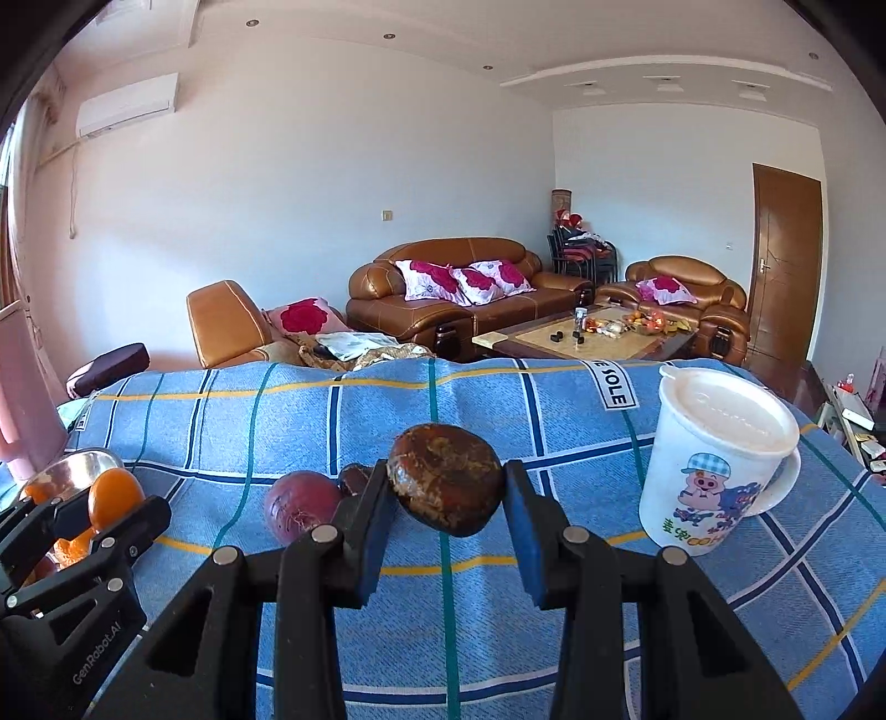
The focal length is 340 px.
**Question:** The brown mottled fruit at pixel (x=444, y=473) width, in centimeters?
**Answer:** The brown mottled fruit at pixel (x=444, y=473): about 3.9 cm.

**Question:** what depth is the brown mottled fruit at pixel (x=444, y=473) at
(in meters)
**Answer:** 0.104 m from the camera.

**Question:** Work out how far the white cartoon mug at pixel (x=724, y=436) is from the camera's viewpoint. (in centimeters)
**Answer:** It's 12.4 cm away.

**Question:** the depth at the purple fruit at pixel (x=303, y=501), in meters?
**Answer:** Estimated at 0.174 m.

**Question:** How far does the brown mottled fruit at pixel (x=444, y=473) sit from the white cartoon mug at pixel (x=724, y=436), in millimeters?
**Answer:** It's about 138 mm.

